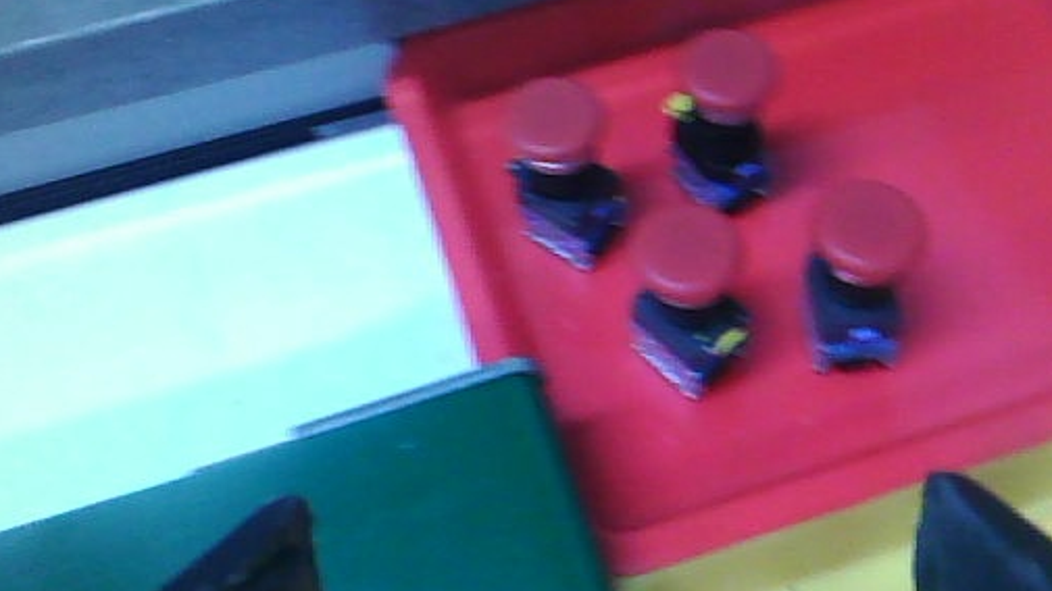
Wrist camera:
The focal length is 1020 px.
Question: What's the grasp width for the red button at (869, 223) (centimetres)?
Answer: To grasp the red button at (869, 223), the gripper must open about 3.5 cm.

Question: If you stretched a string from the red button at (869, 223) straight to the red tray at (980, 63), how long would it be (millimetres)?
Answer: The distance of the red button at (869, 223) from the red tray at (980, 63) is about 177 mm.

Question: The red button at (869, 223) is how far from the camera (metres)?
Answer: In camera coordinates, the red button at (869, 223) has a depth of 0.338 m.

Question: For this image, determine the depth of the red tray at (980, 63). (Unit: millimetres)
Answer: The z-distance from the camera to the red tray at (980, 63) is 472 mm.

